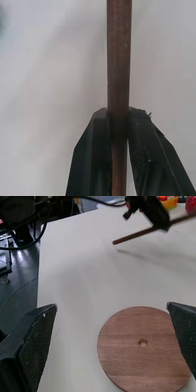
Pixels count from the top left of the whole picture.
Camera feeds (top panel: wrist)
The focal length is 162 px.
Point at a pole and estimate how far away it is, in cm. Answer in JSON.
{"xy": [118, 61], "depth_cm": 7.9}
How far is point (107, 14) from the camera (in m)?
0.08
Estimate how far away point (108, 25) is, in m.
0.08
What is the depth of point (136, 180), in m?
0.07
